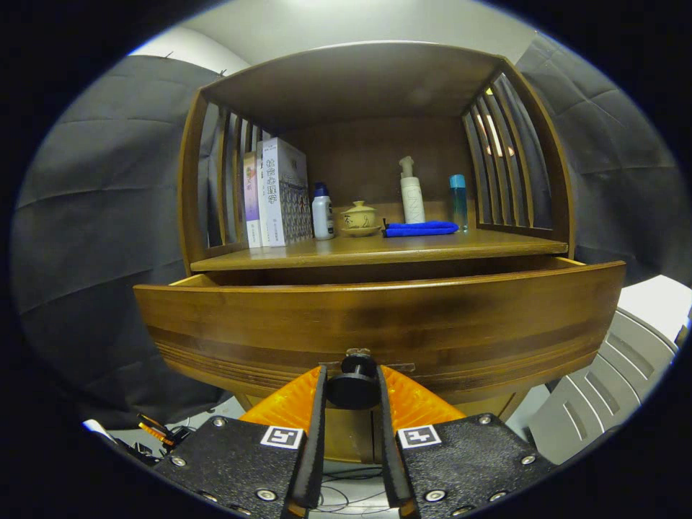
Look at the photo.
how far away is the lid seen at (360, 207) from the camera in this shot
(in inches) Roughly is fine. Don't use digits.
Nineteen inches
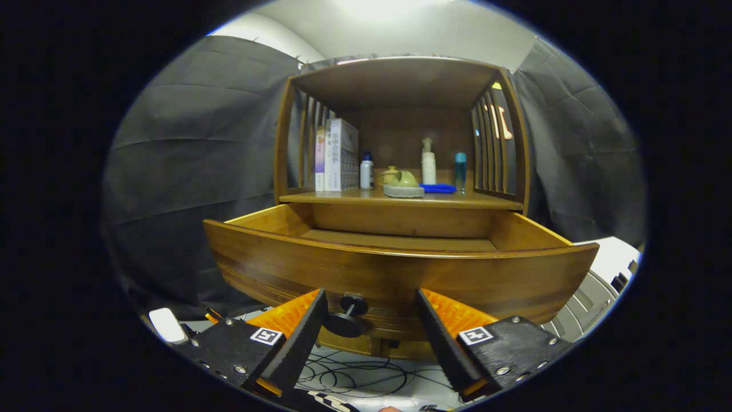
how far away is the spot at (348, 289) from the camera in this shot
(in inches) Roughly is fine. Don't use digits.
Six inches
